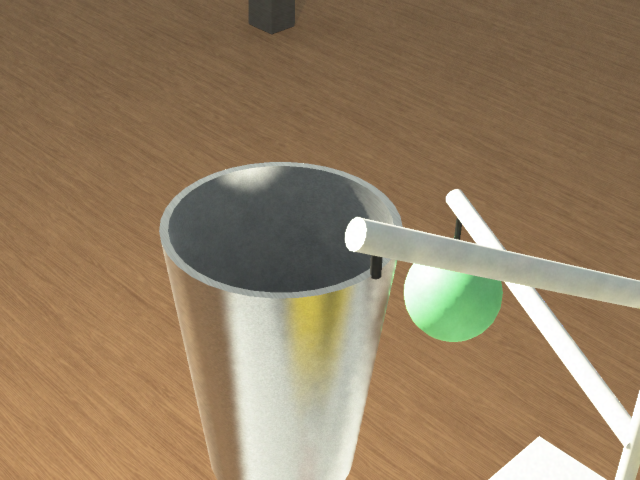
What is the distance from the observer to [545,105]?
2.999 meters

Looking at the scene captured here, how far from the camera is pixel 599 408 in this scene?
0.460m

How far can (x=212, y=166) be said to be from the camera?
2.666 meters

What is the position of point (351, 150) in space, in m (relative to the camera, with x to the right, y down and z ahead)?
(0.086, -0.245, 2.752)

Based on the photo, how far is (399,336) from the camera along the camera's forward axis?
2114 mm

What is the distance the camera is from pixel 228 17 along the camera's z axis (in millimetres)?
3492

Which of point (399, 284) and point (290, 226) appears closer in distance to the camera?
point (290, 226)

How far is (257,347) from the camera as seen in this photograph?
0.329 meters

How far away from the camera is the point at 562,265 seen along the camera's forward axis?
36.1 centimetres

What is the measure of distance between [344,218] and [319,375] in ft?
0.223

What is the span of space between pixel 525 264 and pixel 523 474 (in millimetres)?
388

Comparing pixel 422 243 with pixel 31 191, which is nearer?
pixel 422 243

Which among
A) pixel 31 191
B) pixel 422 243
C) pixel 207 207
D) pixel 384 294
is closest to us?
pixel 422 243

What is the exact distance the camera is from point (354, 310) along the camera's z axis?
32.9 centimetres

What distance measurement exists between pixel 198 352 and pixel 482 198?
226.8 centimetres

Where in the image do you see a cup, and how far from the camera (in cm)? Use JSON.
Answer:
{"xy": [281, 345], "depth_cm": 32.8}

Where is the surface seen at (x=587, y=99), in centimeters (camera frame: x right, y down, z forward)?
(80.7, -42.4, 303.7)

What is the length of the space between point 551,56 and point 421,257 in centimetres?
311.0
